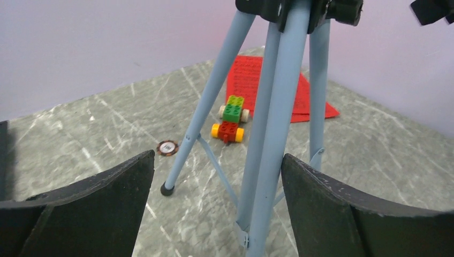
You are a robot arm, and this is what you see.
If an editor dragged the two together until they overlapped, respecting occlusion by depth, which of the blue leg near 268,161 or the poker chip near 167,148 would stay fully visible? The blue leg.
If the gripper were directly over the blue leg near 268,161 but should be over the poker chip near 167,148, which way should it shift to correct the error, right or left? Left.
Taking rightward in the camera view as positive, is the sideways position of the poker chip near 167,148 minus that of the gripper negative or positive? Negative.
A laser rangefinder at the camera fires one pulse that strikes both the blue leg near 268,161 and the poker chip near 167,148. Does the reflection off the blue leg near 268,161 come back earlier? Yes.
